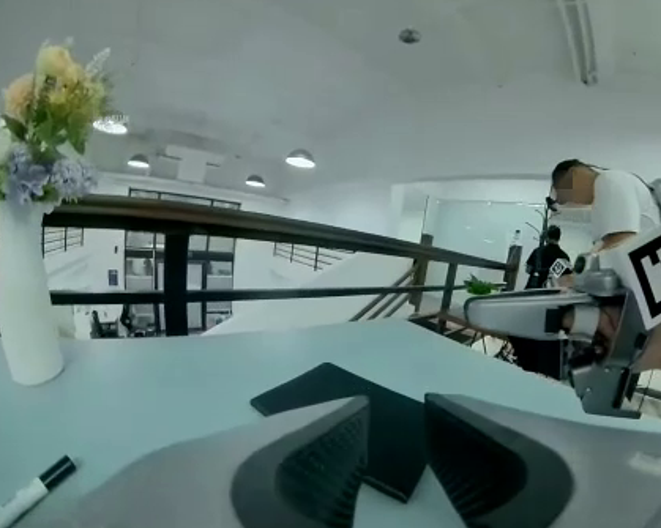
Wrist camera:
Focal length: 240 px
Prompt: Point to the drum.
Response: I'd need a view that shows the drum, and this one doesn't.

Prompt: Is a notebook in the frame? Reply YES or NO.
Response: YES

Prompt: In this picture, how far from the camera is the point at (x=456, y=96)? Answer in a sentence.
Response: It's about 2.67 m away.

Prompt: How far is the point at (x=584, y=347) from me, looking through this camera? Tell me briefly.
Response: 0.12 m or so.

